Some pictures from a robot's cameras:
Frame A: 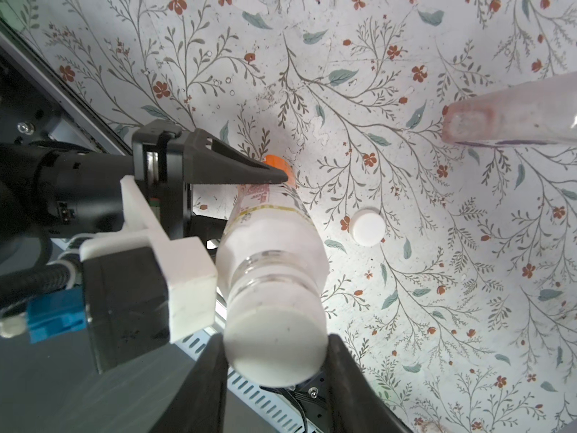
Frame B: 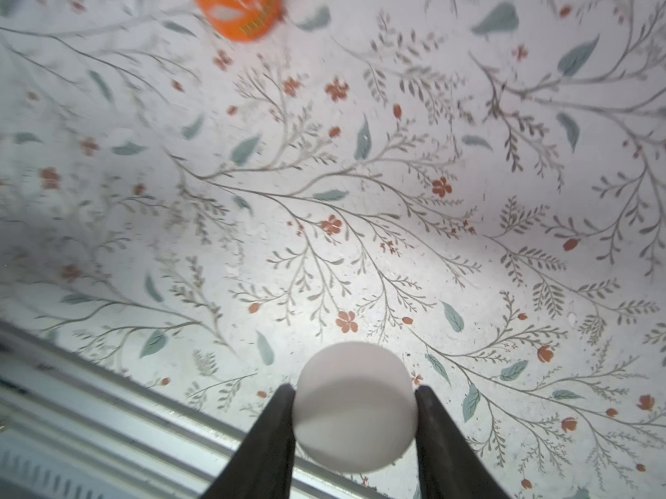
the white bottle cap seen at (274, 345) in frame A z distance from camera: 8.3 cm
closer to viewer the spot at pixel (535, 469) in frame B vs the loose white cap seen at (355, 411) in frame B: The loose white cap seen at (355, 411) in frame B
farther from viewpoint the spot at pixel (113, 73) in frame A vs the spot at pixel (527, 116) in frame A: The spot at pixel (113, 73) in frame A
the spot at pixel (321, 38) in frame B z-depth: 20.8 cm
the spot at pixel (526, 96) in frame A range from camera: 18.7 cm
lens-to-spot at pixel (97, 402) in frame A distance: 31.7 cm
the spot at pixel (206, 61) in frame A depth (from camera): 24.0 cm
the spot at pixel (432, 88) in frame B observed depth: 19.8 cm
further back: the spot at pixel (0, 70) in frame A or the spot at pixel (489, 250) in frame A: The spot at pixel (489, 250) in frame A
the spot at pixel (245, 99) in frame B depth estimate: 22.3 cm
